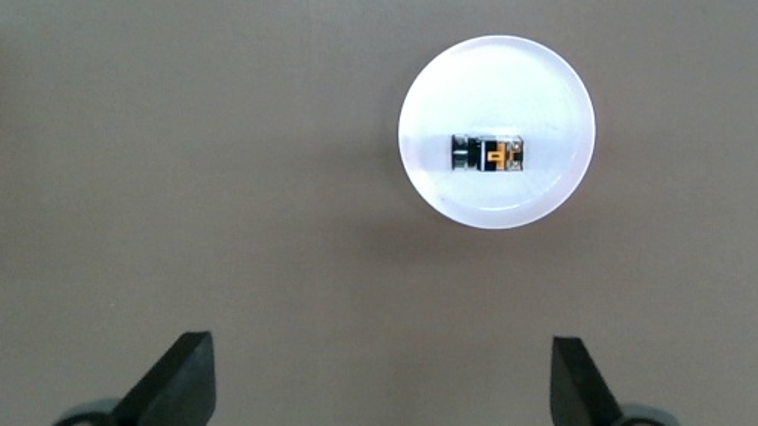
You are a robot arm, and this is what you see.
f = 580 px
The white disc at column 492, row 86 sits 0.408 meters from the gripper's fingertips.
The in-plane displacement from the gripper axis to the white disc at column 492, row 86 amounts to 0.078 meters right and 0.067 meters up.
